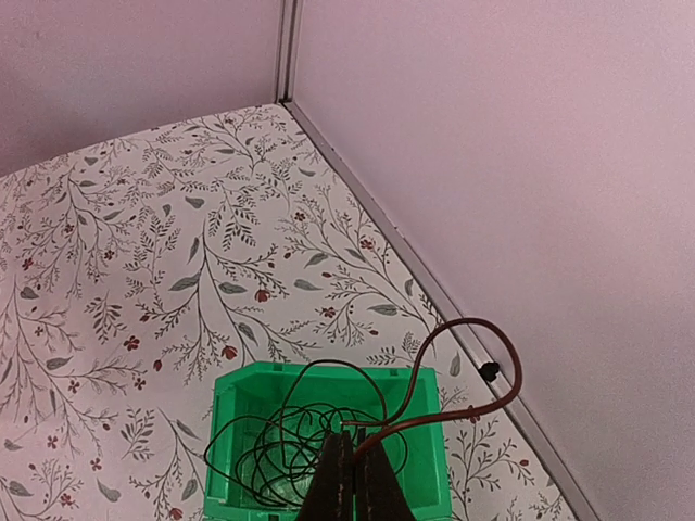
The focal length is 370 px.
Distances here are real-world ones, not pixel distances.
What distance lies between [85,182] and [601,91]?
0.63 meters

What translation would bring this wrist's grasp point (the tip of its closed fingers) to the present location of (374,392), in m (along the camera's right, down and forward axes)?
(0.019, 0.058, 0.196)

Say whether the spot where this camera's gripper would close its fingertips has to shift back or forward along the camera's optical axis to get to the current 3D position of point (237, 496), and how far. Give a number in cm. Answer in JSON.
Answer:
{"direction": "forward", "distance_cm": 14.1}

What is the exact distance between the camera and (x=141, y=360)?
0.32 meters

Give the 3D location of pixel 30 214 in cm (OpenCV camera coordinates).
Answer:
(-46.3, -6.3, 39.8)

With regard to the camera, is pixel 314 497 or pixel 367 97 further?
pixel 367 97

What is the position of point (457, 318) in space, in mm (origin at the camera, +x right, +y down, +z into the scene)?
(132, 74, 435)

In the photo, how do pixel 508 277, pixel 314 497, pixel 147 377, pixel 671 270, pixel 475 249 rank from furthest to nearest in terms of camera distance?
pixel 475 249 > pixel 508 277 > pixel 147 377 > pixel 671 270 > pixel 314 497

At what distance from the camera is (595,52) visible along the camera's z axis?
0.20 metres

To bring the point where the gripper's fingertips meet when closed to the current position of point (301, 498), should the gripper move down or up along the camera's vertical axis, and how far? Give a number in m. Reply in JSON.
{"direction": "down", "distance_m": 0.152}

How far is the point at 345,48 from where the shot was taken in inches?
18.79

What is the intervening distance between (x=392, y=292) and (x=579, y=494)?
33.2cm

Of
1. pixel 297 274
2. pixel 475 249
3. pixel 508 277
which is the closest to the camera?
pixel 508 277

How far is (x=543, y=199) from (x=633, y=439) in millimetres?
244

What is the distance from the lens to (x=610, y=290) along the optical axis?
0.823 feet

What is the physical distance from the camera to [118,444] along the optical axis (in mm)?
263

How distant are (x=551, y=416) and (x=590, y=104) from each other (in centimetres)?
31.5

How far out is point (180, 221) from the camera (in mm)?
436

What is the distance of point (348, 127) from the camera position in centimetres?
54.4

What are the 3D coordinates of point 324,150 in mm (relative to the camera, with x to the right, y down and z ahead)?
(-41, -177, 590)

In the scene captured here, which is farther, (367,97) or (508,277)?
(367,97)

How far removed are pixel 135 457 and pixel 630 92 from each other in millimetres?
492

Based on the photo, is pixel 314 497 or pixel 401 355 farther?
pixel 401 355

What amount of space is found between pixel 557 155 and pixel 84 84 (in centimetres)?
69.2

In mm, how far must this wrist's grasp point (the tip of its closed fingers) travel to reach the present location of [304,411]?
234

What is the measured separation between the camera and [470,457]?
31.3 centimetres

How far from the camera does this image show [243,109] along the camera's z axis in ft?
2.04
